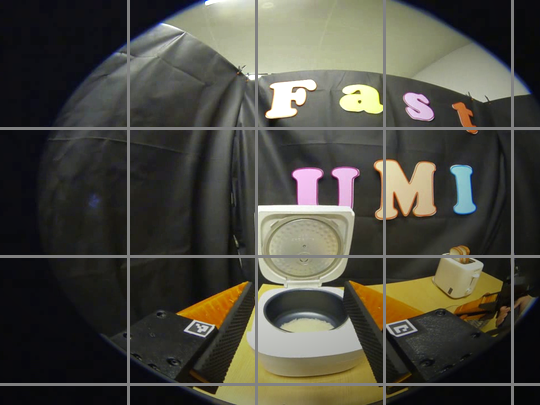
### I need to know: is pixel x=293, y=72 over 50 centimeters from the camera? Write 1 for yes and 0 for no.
1

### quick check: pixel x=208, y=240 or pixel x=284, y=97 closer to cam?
pixel x=208, y=240

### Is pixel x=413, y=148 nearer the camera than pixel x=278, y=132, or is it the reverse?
pixel x=413, y=148

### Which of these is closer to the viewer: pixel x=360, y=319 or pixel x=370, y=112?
pixel x=360, y=319

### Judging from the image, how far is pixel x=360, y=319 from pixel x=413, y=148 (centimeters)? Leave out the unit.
88.5

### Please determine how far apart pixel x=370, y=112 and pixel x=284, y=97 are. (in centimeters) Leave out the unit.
48.0

